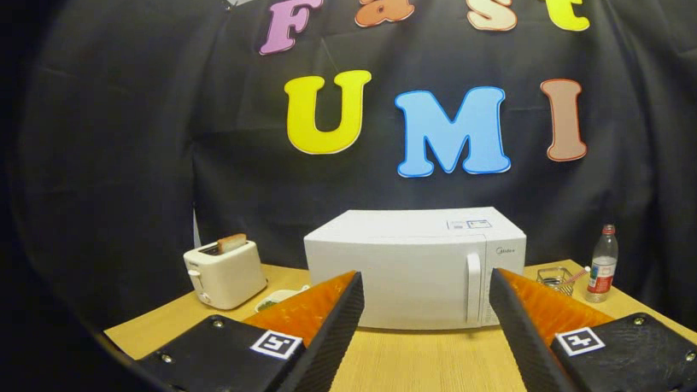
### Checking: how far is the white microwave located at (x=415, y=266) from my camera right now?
44.5 centimeters

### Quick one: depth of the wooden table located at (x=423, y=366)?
36.5 centimeters

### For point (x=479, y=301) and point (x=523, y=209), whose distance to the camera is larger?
point (x=523, y=209)

